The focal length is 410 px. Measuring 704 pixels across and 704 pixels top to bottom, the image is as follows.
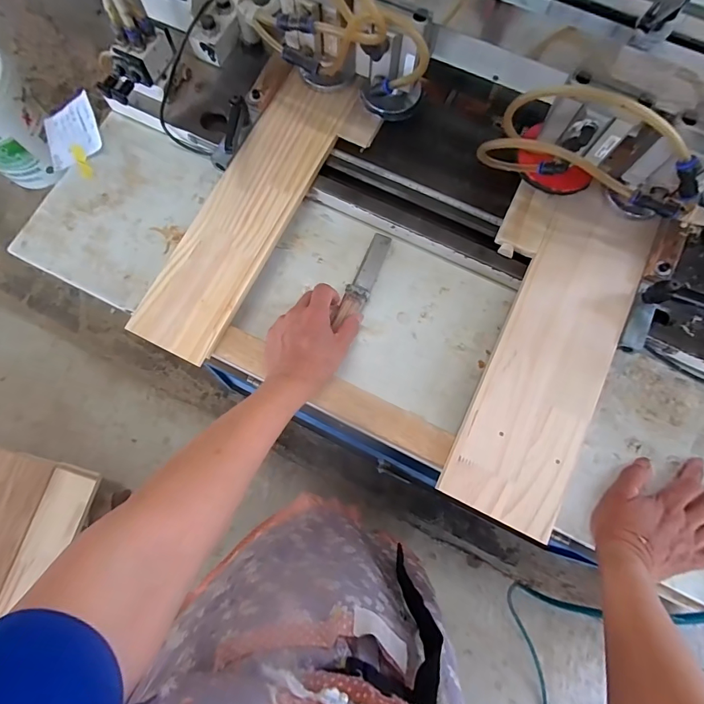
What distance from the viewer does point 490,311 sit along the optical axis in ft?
1.677

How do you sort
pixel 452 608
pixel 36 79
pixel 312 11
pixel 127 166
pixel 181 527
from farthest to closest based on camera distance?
pixel 36 79 → pixel 452 608 → pixel 127 166 → pixel 312 11 → pixel 181 527

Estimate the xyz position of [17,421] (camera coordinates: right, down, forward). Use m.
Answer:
(-0.969, 0.200, 1.158)

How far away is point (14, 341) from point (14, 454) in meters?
0.414

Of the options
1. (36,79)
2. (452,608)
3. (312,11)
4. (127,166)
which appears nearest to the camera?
(312,11)

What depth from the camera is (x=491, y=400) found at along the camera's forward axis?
0.445 metres

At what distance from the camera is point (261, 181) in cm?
50.5

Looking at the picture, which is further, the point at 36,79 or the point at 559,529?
the point at 36,79

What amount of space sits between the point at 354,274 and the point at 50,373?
1.163m

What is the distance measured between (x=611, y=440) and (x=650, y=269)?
0.204m

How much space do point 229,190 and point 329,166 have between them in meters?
0.136

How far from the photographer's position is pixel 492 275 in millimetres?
508

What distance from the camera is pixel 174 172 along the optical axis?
1.809 feet

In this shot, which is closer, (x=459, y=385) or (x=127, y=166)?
(x=459, y=385)

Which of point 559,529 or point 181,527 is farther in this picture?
point 559,529

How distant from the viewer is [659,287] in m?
0.448

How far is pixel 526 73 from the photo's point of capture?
0.506 metres

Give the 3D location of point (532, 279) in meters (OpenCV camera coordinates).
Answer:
(0.212, -0.085, 0.480)

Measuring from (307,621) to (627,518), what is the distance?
34.4 cm

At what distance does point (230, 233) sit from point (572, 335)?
0.416 metres

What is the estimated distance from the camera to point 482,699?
113.8 cm

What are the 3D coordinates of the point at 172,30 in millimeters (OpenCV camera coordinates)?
(-239, -428, 529)

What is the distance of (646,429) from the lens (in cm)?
48.4
